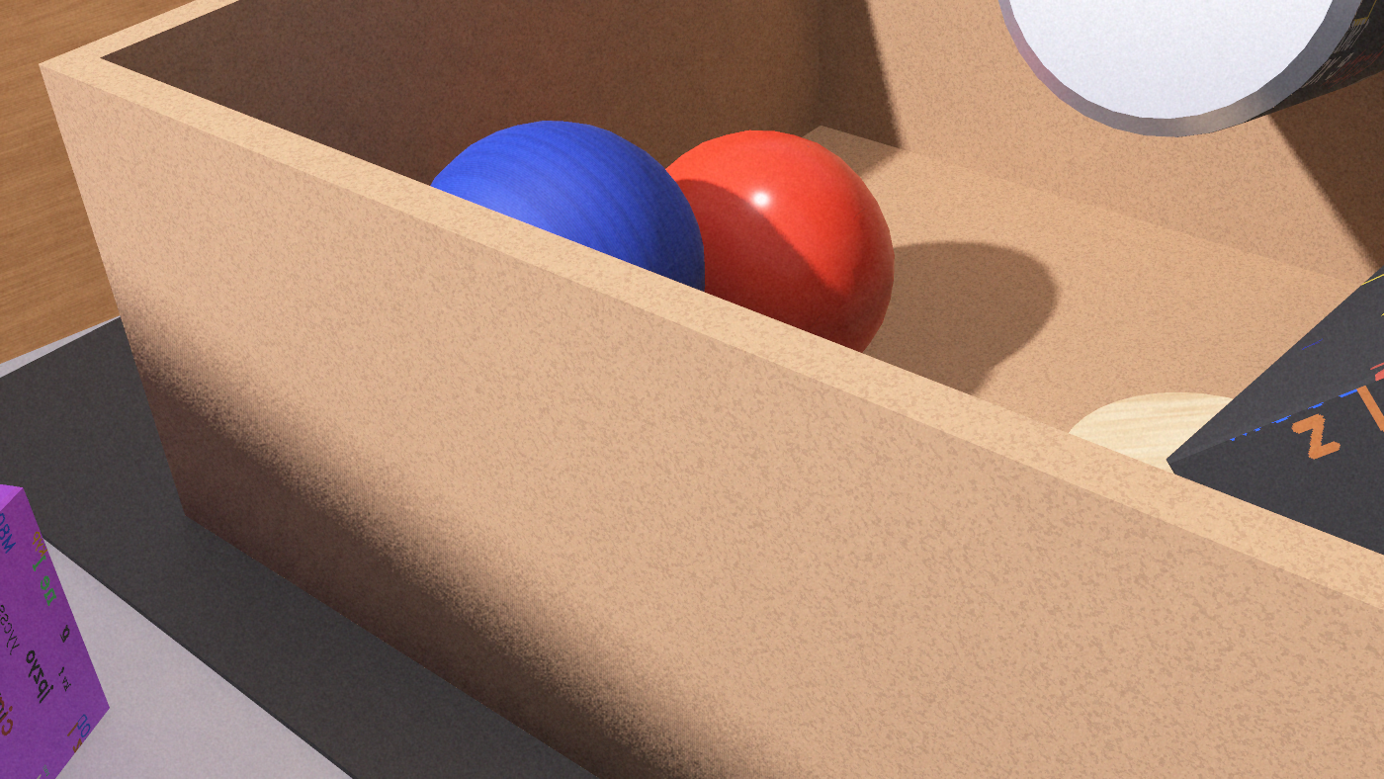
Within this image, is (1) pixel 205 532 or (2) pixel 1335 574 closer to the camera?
(2) pixel 1335 574

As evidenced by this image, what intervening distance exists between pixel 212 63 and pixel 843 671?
0.200 m

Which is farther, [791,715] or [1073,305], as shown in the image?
[1073,305]

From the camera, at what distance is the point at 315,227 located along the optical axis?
292 mm

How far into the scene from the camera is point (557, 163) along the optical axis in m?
0.336

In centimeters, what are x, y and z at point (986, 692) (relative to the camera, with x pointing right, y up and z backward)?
(4.2, -4.3, -23.1)

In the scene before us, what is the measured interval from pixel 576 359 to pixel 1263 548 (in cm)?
11.2

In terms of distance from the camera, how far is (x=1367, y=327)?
0.943ft

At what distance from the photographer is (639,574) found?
277mm

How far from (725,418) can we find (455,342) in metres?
0.061

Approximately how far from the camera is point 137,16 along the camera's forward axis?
734mm

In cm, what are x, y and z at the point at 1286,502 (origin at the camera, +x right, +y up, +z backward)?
(9.6, -1.8, -26.3)

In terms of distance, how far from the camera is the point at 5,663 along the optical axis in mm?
317

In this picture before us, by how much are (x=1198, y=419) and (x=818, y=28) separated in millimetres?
242

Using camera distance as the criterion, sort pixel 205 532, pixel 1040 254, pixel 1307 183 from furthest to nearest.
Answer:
pixel 1040 254, pixel 1307 183, pixel 205 532

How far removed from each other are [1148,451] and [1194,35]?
0.080 m

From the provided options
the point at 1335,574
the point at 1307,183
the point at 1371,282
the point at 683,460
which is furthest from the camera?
the point at 1307,183

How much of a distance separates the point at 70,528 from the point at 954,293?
0.790 feet

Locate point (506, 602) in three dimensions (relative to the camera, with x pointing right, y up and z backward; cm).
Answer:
(-3.6, -4.1, -31.4)

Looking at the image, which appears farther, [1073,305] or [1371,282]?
[1073,305]

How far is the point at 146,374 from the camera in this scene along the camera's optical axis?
375 mm

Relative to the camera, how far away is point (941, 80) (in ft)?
1.651

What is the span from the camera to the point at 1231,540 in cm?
19.0
